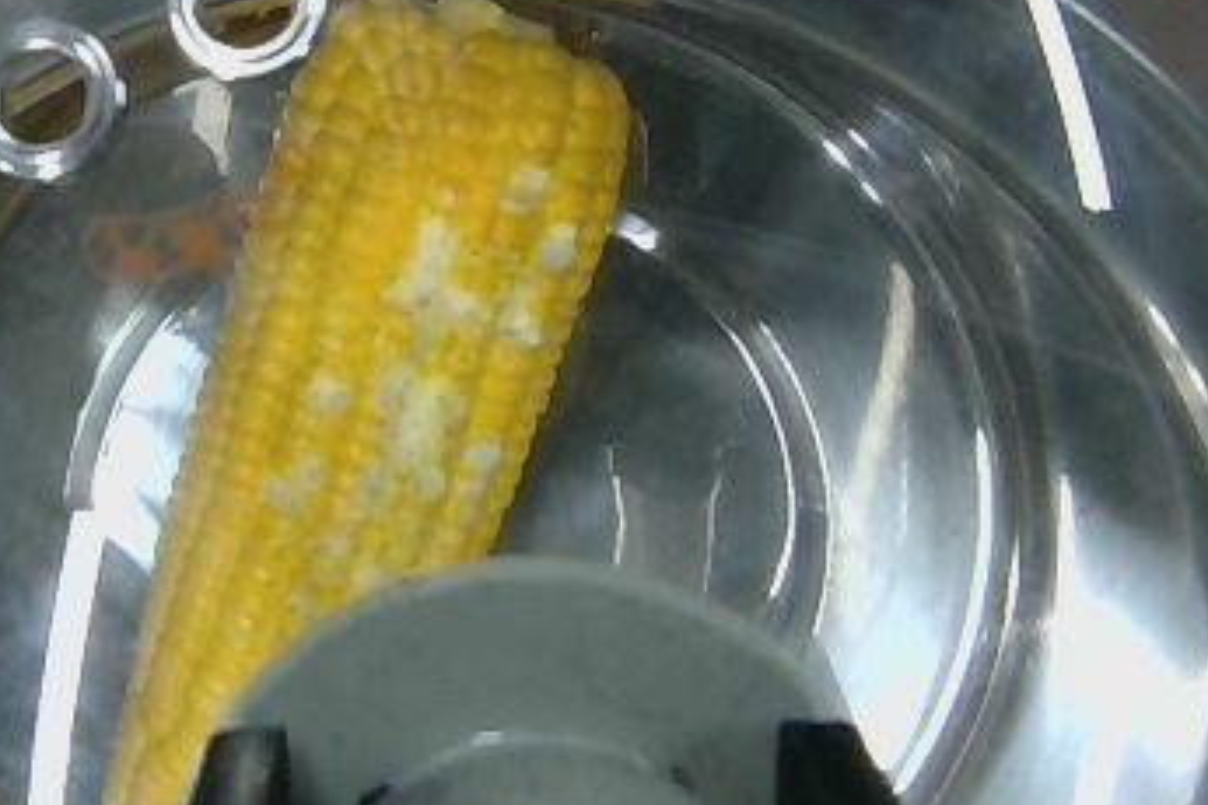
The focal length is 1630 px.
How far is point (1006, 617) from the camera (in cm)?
27.0
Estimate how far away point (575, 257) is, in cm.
23.6
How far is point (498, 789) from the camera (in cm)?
13.5
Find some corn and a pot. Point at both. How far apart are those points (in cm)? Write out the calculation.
Corn: at (439, 194), depth ~ 22.7 cm
Pot: at (887, 281), depth ~ 27.1 cm
Offset across the image ~ 7.7 cm
Depth offset = 27.1 - 22.7 = 4.4 cm
Straight-line distance = sqrt(offset across the image**2 + depth offset**2) = sqrt(7.7**2 + 4.4**2) = 8.9 cm
